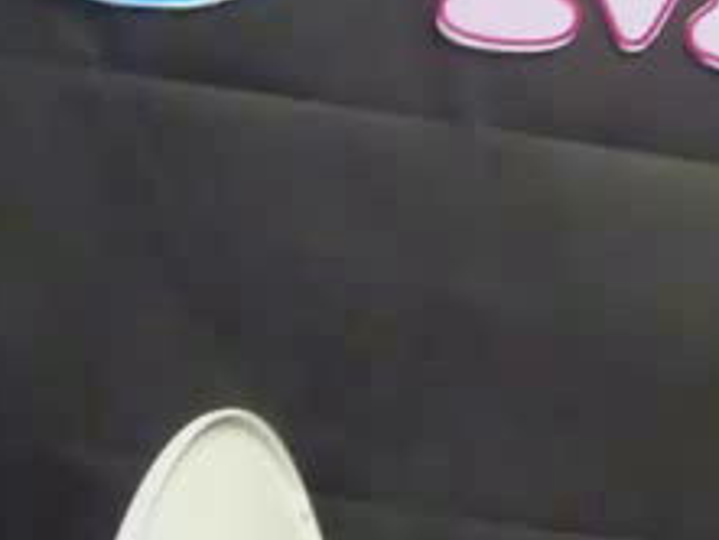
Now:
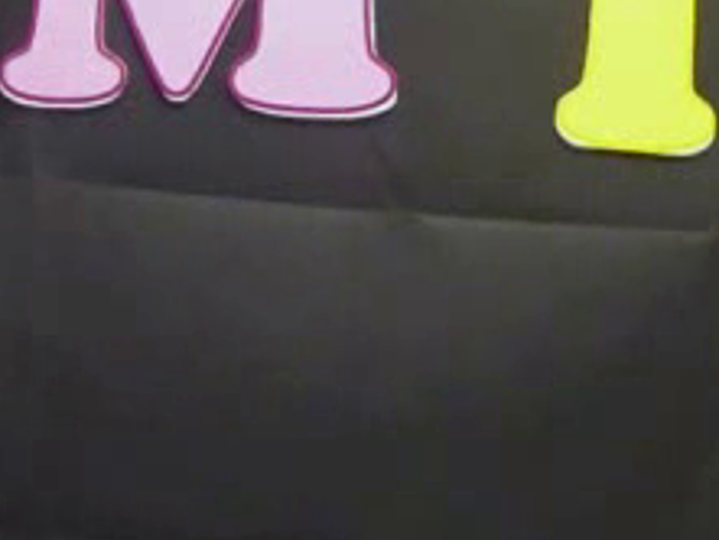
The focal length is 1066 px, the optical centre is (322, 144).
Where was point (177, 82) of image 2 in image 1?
[633, 30]
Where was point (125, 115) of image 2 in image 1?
[571, 62]
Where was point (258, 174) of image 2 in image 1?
[707, 135]
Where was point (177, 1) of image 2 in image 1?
out of view
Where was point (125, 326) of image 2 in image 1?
[557, 293]
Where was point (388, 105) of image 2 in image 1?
out of view
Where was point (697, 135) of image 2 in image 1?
out of view
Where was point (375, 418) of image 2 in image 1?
out of view
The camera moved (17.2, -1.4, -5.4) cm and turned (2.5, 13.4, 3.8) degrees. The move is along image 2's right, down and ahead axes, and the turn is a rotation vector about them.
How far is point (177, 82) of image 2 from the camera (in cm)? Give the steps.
In image 1: (633, 30)
Lens distortion: too large to triangulate
Depth ~ 91.1 cm
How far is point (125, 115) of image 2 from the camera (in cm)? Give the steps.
In image 1: (571, 62)
Lens distortion: too large to triangulate
Depth ~ 90.7 cm
